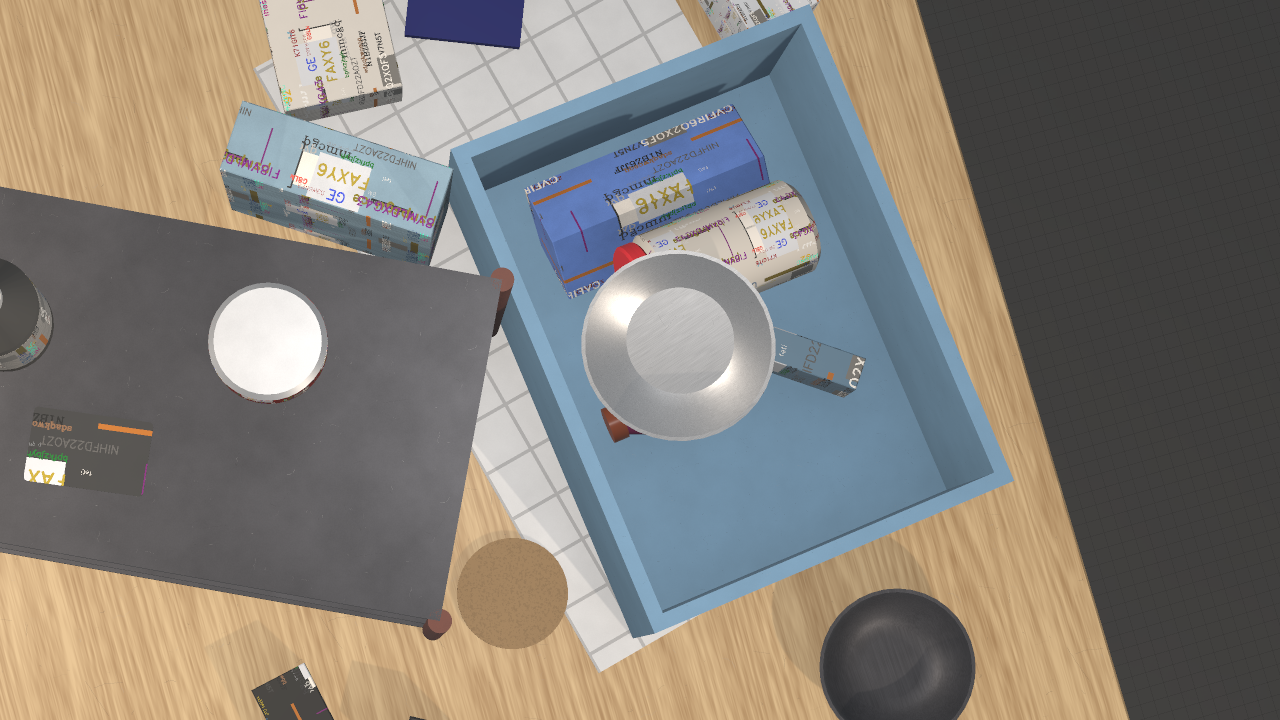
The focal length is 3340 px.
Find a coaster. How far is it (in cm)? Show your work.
Location: (512, 593)
Edge pixels: (457, 593), (567, 593)
Size in the image = 567 − 457 = 110 px
Physical size ≈ 9.0 cm
Distance from the camera = focal length × physical size ÷ size in the image = 3340 × 9.0 ÷ 110 = 273.3 cm
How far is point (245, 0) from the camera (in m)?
2.774
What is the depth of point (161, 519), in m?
2.406
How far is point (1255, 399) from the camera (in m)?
3.568
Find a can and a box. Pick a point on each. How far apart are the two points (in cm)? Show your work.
Can: at (268, 343), depth ≈ 238.9 cm
Box: at (641, 193), depth ≈ 268.9 cm
Difference across the image ≈ 29.3 cm
Depth difference = 268.9 − 238.9 = 30.0 cm
Total distance = √(difference across the image² + depth difference²) = √(29.3² + 30.0²) = 41.9 cm
